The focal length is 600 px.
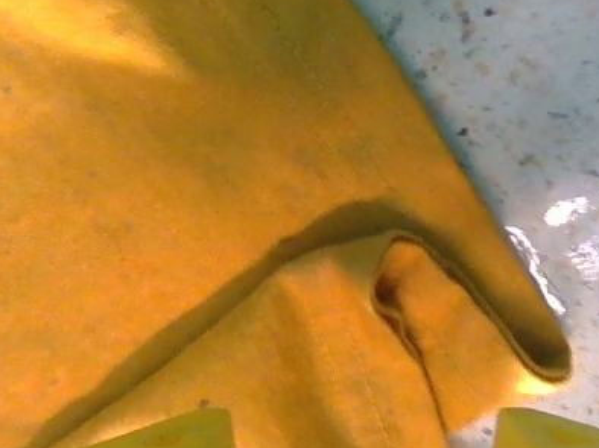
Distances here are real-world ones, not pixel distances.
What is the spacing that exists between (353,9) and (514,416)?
73 millimetres

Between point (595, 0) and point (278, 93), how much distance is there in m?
0.060

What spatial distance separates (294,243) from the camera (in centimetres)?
12.9

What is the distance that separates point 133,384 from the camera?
155 mm

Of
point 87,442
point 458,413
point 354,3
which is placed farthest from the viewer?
point 87,442

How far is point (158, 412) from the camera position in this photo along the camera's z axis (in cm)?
13.9

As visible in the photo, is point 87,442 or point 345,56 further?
point 87,442

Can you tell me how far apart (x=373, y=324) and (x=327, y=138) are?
1.52 inches

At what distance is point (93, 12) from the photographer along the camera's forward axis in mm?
114

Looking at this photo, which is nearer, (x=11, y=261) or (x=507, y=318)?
(x=507, y=318)

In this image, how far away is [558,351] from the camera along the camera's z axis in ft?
0.408

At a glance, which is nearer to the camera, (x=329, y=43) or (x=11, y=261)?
(x=329, y=43)

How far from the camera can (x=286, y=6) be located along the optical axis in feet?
0.357

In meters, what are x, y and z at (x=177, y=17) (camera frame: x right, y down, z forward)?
(-0.023, -0.039, 0.113)

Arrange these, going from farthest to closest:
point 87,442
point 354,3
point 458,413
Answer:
point 87,442 > point 458,413 > point 354,3

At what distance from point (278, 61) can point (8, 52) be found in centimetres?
5.6

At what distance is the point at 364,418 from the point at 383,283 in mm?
33

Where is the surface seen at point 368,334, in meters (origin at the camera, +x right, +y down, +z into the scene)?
(0.014, 0.023, 0.123)

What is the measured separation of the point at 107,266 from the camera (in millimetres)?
143

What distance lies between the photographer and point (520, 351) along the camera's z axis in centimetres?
11.8

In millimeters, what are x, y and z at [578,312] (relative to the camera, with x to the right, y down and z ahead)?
(60, 19, 124)

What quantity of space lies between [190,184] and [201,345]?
0.036 metres

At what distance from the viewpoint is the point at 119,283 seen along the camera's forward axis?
0.144m
